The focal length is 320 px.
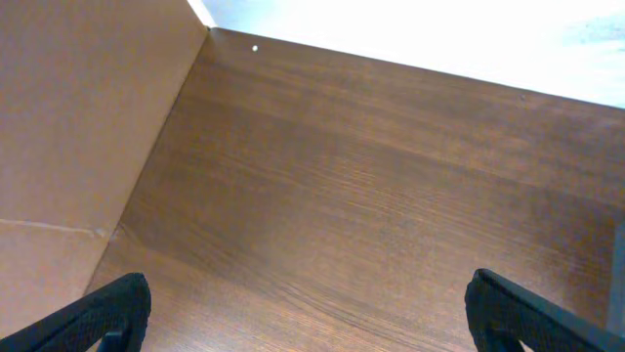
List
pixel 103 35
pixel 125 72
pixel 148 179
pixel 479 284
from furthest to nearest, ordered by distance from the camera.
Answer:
pixel 148 179 → pixel 125 72 → pixel 103 35 → pixel 479 284

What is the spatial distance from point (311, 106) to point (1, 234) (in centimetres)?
44.8

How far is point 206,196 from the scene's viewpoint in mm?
530

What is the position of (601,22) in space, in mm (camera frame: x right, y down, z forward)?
(316, -171, 347)

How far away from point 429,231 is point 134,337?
428mm

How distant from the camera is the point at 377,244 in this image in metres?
0.463

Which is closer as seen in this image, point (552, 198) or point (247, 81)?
point (552, 198)

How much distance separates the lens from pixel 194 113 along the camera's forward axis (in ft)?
1.898

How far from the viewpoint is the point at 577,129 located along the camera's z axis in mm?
461

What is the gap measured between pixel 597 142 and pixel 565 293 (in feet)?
0.726

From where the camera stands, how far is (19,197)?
1.257 feet

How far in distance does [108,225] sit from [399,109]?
523 millimetres

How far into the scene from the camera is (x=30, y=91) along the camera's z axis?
1.187 feet

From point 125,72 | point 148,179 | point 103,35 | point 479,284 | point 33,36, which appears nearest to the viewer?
point 479,284

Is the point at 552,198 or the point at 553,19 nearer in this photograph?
the point at 553,19

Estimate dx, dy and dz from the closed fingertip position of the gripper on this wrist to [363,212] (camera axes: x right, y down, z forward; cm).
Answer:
(7.6, 2.0, 38.4)

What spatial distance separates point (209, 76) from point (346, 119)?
0.276 m

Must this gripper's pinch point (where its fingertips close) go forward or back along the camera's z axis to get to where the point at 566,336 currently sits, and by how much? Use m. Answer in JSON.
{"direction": "back", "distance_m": 0.035}

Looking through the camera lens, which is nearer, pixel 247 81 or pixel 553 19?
pixel 553 19

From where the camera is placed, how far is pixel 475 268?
0.433m

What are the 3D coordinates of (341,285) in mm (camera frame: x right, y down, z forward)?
(39, 155, 456)

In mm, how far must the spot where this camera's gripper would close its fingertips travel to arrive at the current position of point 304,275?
390

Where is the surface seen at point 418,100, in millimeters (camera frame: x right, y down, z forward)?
(169, -124, 514)

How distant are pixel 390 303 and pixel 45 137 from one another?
497mm

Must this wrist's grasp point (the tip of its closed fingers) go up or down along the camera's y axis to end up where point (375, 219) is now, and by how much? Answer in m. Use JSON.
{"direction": "down", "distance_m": 0.030}

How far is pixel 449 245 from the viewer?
17.56 inches

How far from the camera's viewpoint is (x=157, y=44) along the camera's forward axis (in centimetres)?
51.8
